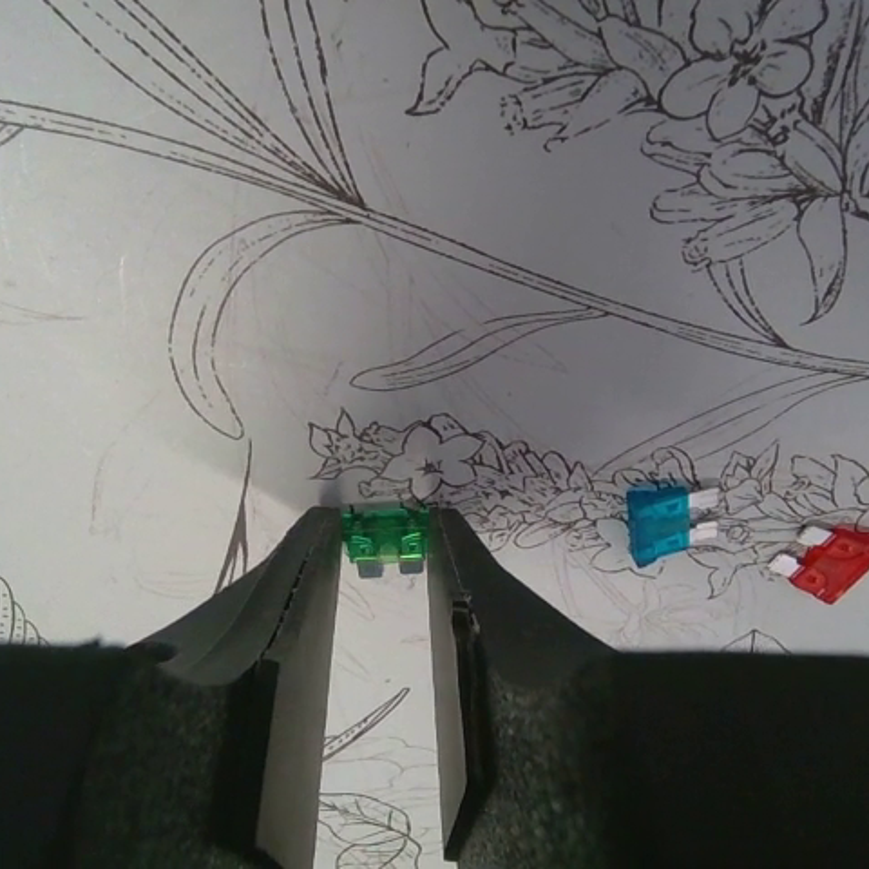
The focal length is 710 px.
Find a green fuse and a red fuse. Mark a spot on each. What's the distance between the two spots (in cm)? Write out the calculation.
Green fuse: pixel (382, 534), depth: about 14.9 cm
Red fuse: pixel (839, 556), depth: about 15.8 cm
Gap across the image: about 10.2 cm
Depth gap = 15.8 - 14.9 = 0.9 cm
Total distance = sqrt(gap across the image^2 + depth gap^2) = sqrt(10.2^2 + 0.9^2) = 10.2 cm
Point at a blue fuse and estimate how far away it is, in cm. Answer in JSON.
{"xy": [661, 529], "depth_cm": 15.2}
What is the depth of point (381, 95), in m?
0.106
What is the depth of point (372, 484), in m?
0.147
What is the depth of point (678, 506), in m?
0.148
